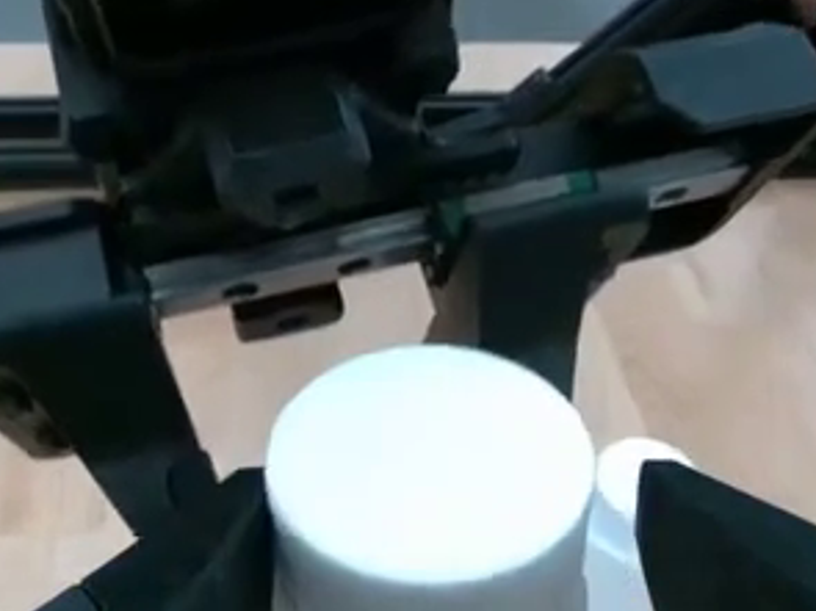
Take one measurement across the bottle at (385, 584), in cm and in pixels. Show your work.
Physical size: about 3.3 cm
Edges: (277, 584), (582, 584)
Apparent size = 582 - 277 = 305 px
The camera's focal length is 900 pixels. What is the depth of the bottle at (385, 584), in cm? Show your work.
Depth = focal length * physical size / apparent size = 900 * 3.3 / 305 = 9.7 cm
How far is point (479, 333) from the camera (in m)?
0.137
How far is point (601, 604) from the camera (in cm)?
32.2
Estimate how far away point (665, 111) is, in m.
0.141
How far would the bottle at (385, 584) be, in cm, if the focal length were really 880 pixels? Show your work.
Depth = focal length * physical size / apparent size = 880 * 3.3 / 305 = 9.5 cm
